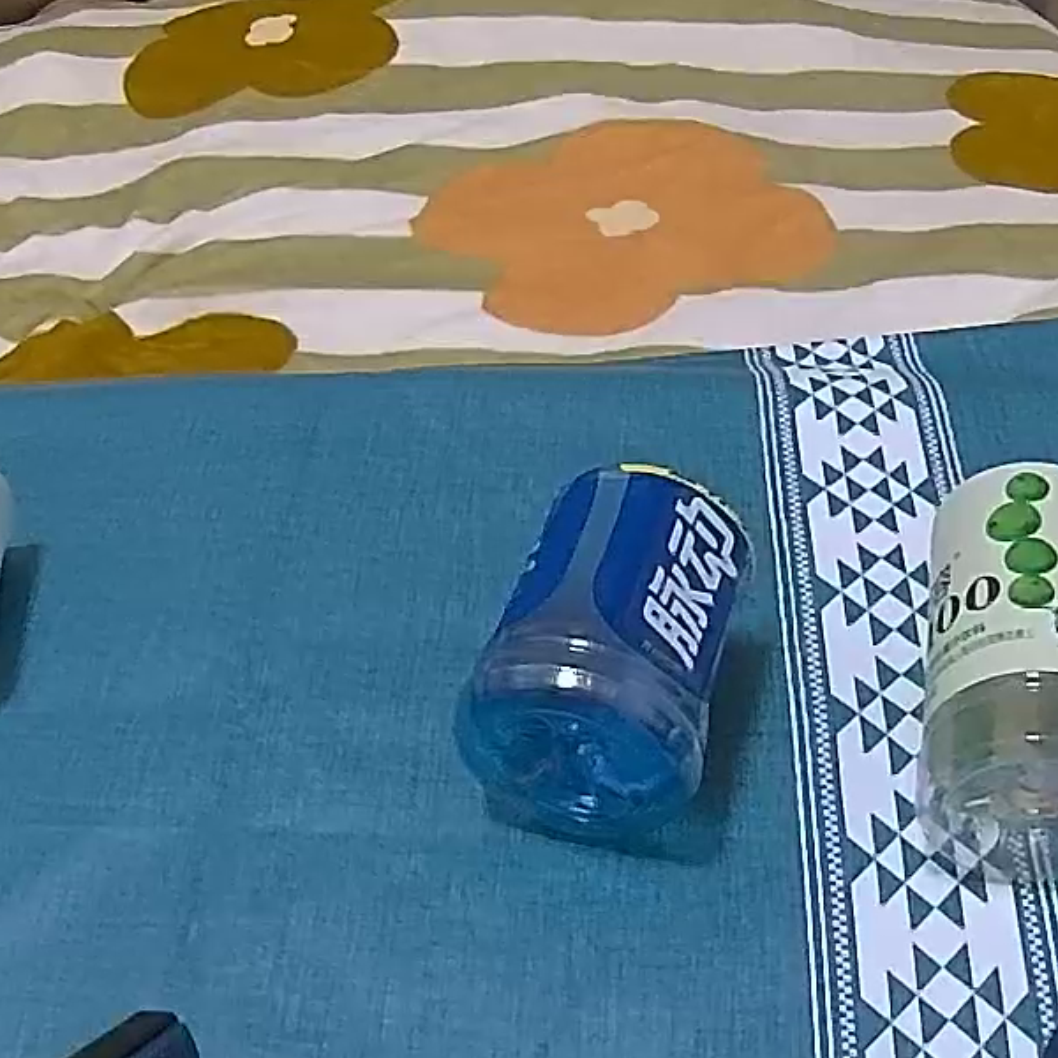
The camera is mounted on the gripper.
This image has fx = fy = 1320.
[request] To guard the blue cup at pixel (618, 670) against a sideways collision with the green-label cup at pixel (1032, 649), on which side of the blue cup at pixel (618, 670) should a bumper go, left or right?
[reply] right
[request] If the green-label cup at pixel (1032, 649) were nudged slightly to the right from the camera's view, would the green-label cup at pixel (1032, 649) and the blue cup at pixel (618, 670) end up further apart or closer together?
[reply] further apart
